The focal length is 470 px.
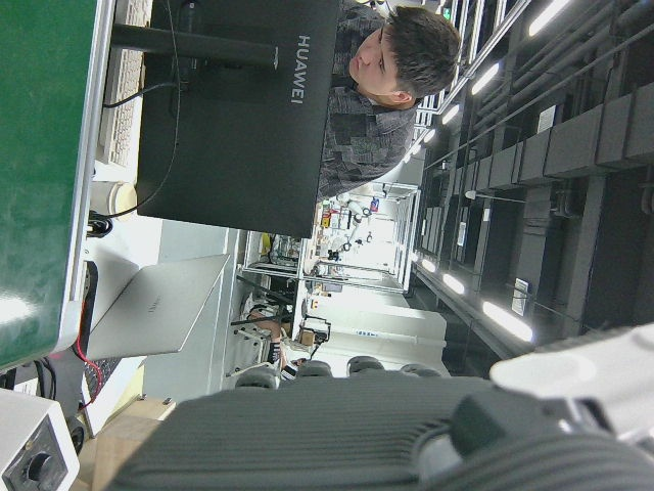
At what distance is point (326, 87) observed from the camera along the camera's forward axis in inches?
29.92

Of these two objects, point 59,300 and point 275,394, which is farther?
point 59,300

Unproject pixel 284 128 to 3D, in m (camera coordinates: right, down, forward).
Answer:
(-0.072, -0.197, 0.775)

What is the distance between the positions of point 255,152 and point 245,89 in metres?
0.104

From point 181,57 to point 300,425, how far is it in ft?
2.632

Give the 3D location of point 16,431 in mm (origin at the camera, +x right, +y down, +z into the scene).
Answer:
(-285, 166, 430)

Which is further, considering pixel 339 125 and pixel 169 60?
pixel 339 125

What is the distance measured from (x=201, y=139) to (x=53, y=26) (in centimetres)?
49.5

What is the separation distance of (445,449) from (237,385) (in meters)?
0.072

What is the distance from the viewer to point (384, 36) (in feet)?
3.009

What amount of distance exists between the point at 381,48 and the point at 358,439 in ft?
3.113

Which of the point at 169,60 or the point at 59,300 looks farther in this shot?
the point at 169,60

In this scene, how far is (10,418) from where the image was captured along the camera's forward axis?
43.7 cm

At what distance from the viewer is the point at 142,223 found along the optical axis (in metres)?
0.941

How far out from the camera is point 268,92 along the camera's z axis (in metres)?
0.773

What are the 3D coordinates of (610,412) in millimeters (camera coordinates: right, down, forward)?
(51, 30, 85)

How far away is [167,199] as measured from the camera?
0.830 metres

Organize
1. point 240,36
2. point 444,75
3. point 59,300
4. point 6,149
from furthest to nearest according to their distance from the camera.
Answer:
point 444,75 > point 240,36 > point 59,300 > point 6,149

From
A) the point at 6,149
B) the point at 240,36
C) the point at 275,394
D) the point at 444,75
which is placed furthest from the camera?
the point at 444,75

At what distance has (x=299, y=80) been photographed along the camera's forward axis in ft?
2.505

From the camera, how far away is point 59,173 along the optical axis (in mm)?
334

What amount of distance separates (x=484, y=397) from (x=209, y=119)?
78.3cm

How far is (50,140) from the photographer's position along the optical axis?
320 mm
